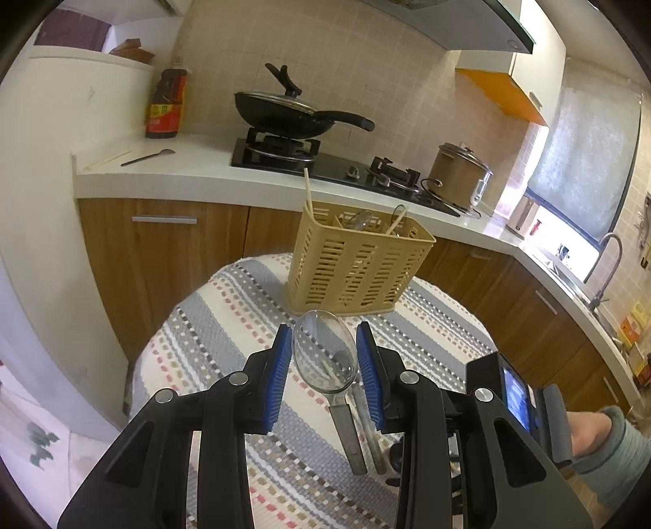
the depth at the surface at (487, 105), in inches? No need to be exact. Answer in a sentence.
Answer: That's 39 inches.
Using depth, how far is the surface at (139, 317) from the surface at (309, 437), in inches? No need to be exact. Answer in a sentence.
Answer: It comes to 23 inches.
From where this photo was taken, how far away is the surface at (303, 228), in inches? No need to be exact. Answer in a sentence.
Answer: The surface at (303, 228) sits about 12 inches away.
Which has the lower depth value, the surface at (139, 317) or the surface at (309, 437)? Answer in a sentence.
Answer: I'd say the surface at (309, 437).
Need depth of the surface at (497, 277) from the camera. (in inches) No need to be exact. Answer in a sentence.
Answer: It's 37 inches away.
What is the depth value of the surface at (180, 149), in inches? No need to be exact. Tell me briefly.
Answer: 20 inches.
Estimate the real-world distance between the surface at (303, 228) and the surface at (487, 105). (in inches) No need to be exact. Tell me briefly.
Answer: Roughly 59 inches.
